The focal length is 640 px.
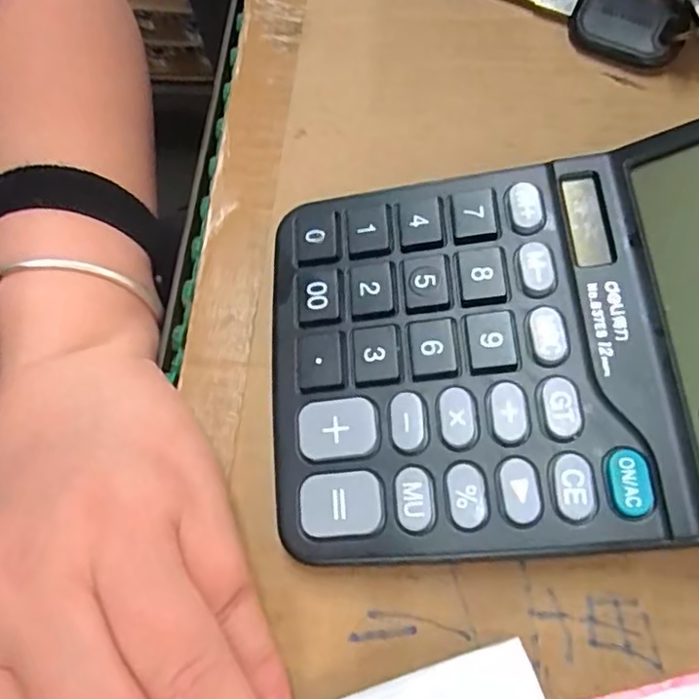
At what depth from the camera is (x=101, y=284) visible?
8.09 inches

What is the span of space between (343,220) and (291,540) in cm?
10.1

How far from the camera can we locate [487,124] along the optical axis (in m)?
0.24

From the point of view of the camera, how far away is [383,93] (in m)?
0.25

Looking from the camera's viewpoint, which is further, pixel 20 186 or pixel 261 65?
pixel 261 65

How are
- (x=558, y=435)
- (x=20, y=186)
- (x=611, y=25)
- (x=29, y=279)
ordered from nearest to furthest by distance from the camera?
(x=558, y=435) < (x=29, y=279) < (x=20, y=186) < (x=611, y=25)

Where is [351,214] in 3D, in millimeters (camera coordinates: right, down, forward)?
(1, -44, 209)

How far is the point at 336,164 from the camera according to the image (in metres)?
0.24

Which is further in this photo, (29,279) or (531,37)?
(531,37)

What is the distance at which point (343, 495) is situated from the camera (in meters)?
0.18

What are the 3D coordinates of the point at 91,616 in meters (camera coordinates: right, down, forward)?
(-0.057, 0.059, 0.143)

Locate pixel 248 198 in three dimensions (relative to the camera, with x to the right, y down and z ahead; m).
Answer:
(-0.037, -0.056, 0.234)

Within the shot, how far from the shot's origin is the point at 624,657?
6.92 inches

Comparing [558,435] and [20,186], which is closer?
[558,435]

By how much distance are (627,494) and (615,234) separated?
0.08 metres

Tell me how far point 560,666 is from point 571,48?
0.22 metres

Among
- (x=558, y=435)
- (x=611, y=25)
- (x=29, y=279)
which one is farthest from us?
(x=611, y=25)

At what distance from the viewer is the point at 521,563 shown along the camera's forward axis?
186 mm

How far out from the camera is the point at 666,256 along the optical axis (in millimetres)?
208

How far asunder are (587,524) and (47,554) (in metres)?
0.13

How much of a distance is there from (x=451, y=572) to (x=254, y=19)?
22.9 cm

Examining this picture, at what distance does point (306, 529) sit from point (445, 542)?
3.8 centimetres

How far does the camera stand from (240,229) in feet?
0.76
